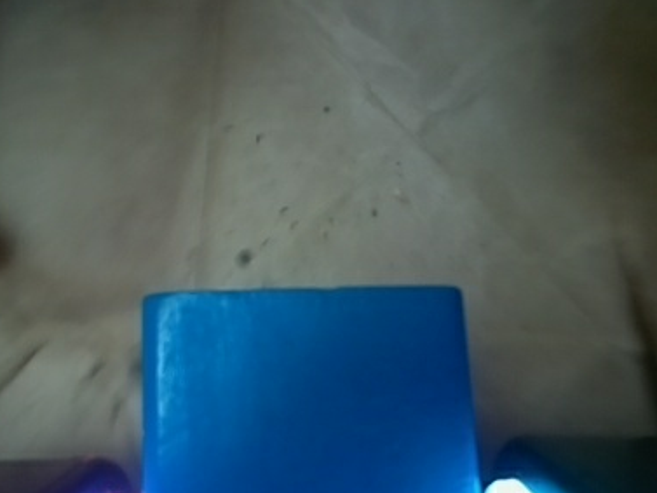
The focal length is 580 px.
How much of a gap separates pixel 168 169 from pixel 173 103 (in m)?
0.013

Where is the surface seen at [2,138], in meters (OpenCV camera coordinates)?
(-0.061, -0.021, 0.104)

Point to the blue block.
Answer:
(311, 479)

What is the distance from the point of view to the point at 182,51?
10.8cm

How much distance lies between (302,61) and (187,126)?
0.081ft

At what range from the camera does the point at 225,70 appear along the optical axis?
0.109 meters

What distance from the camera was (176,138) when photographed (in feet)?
0.350

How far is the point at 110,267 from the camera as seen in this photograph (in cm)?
10.1

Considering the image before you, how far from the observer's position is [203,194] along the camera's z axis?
0.347 ft

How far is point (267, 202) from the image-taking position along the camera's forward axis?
0.350ft

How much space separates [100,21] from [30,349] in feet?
0.205

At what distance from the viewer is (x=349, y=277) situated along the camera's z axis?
0.104 metres

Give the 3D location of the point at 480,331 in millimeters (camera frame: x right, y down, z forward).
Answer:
(27, 15, 103)

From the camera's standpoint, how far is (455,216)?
10.8cm

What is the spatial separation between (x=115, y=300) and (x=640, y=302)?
0.094 m
